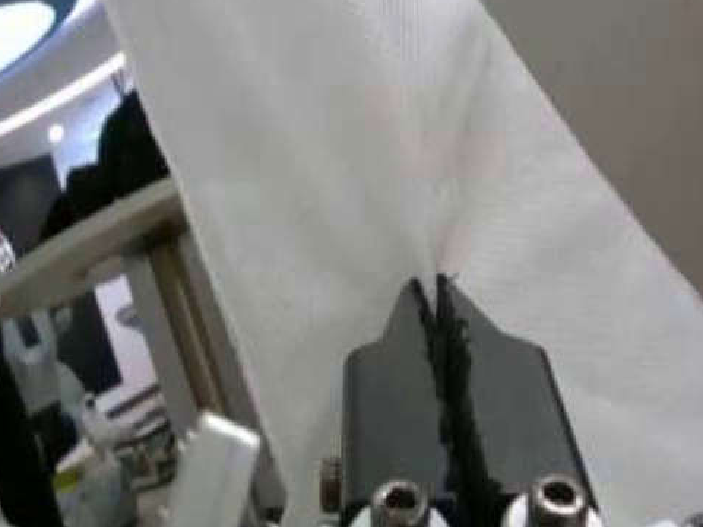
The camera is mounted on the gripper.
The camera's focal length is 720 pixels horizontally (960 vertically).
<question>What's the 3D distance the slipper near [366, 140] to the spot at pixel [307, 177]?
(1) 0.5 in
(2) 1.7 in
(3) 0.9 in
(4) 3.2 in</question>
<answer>(1)</answer>
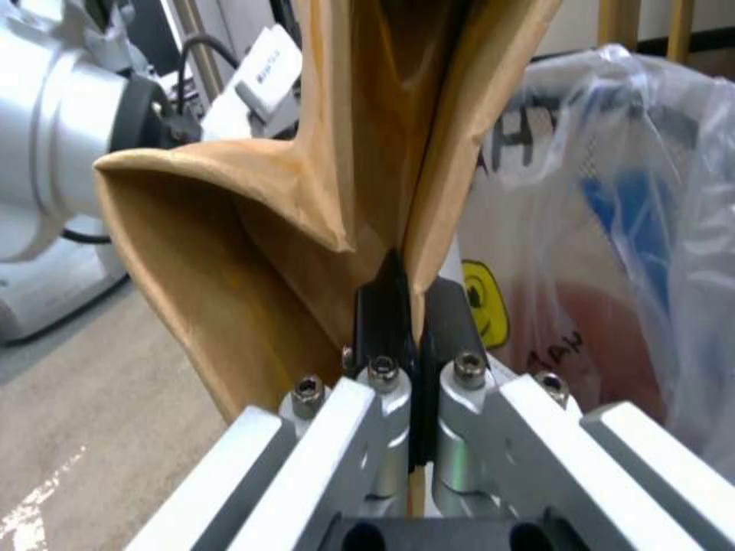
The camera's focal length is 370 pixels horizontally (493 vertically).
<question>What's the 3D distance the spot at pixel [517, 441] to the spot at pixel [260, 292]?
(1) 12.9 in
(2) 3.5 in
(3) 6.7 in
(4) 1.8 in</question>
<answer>(2)</answer>
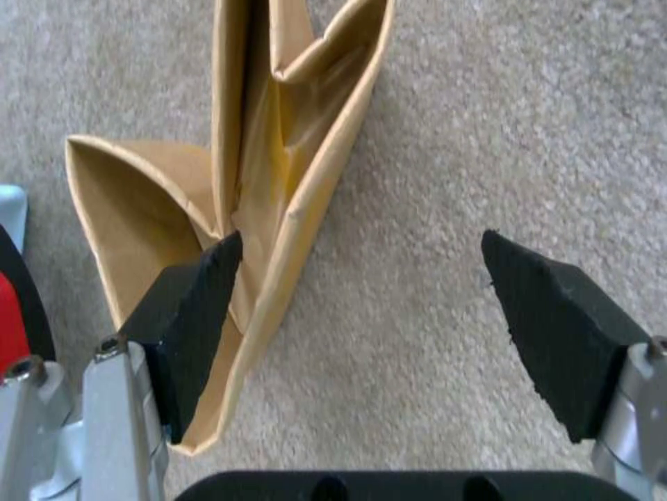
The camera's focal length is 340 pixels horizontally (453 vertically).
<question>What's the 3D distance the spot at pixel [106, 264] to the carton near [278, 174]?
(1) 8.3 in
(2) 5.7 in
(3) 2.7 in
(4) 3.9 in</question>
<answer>(3)</answer>
